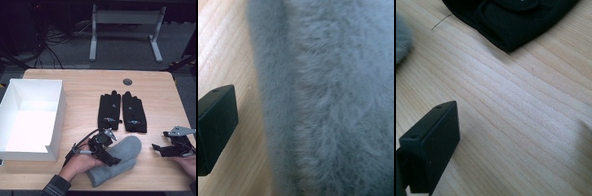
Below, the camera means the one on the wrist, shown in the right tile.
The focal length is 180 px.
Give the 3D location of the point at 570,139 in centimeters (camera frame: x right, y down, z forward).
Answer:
(4.4, 2.4, 9.8)

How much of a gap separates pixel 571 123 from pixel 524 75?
1.75 inches

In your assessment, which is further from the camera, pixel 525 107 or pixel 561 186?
pixel 525 107

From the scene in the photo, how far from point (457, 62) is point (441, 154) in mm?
78

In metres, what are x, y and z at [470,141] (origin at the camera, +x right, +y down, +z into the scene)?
(-0.013, 0.025, 0.103)

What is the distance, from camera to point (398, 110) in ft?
0.39

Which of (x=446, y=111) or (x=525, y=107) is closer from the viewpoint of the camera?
(x=446, y=111)

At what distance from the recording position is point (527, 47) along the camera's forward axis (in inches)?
5.30

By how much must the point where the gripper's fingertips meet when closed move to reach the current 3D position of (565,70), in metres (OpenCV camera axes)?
(0.031, -0.026, 0.010)

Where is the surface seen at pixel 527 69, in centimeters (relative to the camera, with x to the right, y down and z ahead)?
(2.4, -2.0, 12.5)

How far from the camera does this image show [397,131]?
0.11 m

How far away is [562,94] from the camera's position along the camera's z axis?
0.11 m

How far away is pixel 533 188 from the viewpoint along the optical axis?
88 millimetres

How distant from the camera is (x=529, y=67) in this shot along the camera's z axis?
0.12 m

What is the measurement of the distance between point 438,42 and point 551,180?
0.12 m

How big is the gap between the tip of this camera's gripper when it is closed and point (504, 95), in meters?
0.02

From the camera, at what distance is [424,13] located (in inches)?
6.43

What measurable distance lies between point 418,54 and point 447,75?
0.107 ft

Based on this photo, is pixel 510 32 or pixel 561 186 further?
pixel 510 32

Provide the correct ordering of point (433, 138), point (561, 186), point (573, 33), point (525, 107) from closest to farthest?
1. point (433, 138)
2. point (561, 186)
3. point (525, 107)
4. point (573, 33)

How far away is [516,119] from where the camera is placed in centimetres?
10.7

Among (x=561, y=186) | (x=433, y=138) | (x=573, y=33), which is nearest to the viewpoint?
(x=433, y=138)

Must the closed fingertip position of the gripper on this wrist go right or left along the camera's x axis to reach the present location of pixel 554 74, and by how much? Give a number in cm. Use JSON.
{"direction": "right", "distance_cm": 2.3}

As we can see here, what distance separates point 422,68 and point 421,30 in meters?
0.04

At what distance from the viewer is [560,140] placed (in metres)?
0.10

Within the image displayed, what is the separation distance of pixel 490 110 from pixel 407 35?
0.09 metres

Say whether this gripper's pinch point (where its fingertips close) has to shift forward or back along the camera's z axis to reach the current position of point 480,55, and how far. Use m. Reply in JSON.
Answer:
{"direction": "forward", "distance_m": 0.023}
